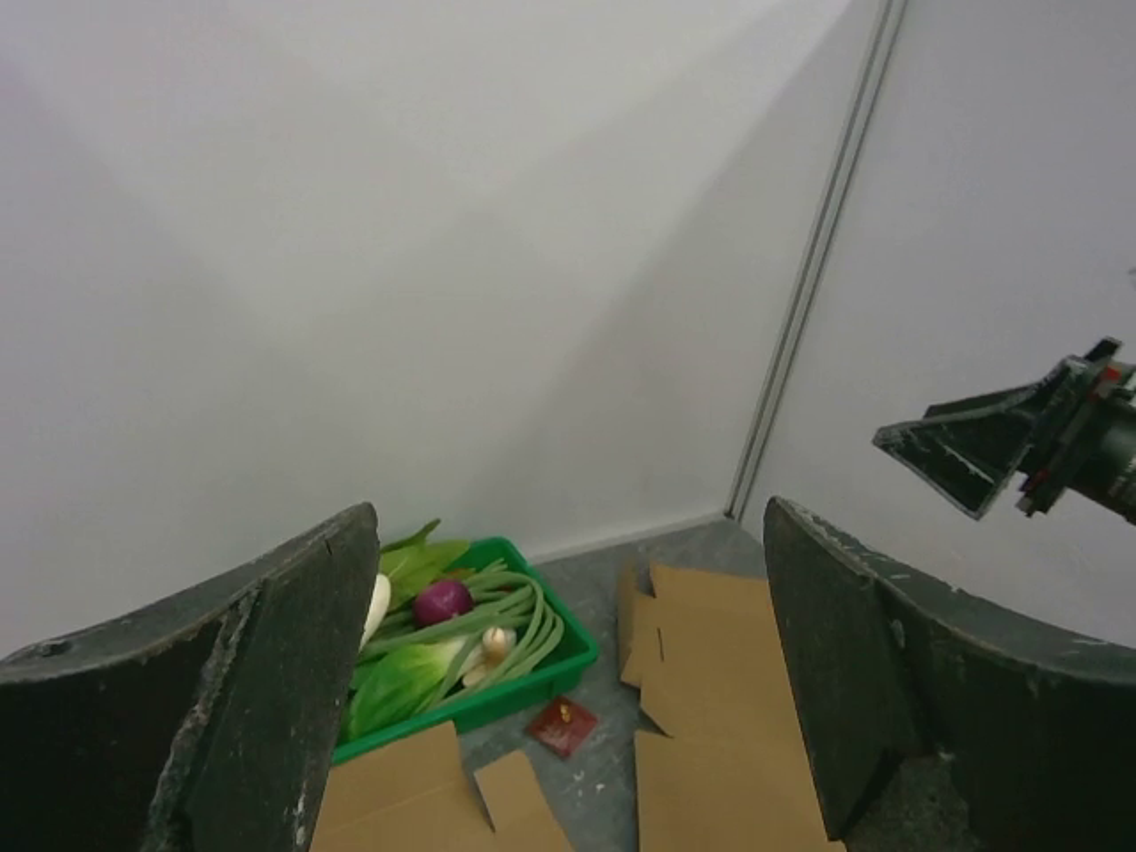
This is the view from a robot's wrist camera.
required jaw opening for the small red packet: 0.05 meters
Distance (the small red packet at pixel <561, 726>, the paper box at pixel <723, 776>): 0.19 meters
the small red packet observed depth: 0.78 meters
